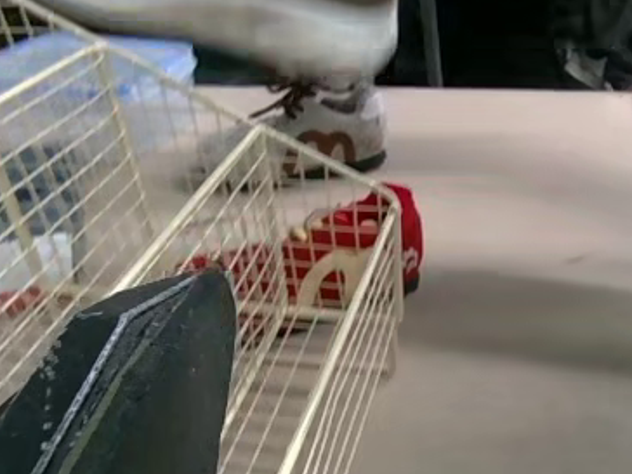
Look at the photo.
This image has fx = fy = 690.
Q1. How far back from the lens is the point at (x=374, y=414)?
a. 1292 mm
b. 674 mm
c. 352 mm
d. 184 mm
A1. c

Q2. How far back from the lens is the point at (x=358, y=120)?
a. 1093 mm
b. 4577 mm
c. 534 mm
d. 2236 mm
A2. c

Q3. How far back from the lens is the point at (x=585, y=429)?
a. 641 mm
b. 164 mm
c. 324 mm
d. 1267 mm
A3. c

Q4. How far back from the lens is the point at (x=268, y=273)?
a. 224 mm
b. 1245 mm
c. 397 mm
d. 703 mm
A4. c

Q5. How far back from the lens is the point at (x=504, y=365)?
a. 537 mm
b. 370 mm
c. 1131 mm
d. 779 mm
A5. b

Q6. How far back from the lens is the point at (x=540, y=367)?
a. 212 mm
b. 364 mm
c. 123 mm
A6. b

